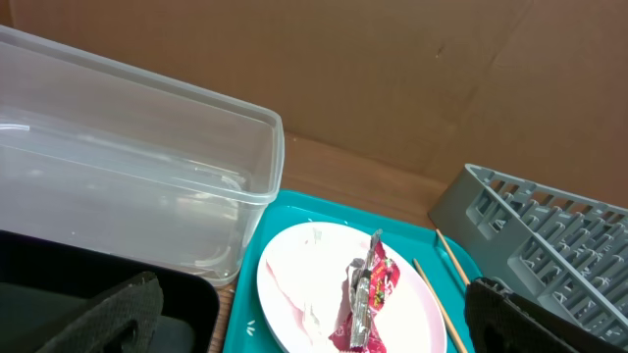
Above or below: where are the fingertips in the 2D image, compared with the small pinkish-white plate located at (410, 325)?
In the 2D image, the fingertips are above the small pinkish-white plate located at (410, 325).
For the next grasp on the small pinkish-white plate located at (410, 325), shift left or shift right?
Right, I think.
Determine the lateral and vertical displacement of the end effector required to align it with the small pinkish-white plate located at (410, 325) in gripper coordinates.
Shift 93 mm right and 194 mm down.
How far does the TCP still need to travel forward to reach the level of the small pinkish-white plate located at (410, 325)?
About 144 mm, forward only.
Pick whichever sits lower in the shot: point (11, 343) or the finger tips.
In the shot, point (11, 343) appears lower than the finger tips.
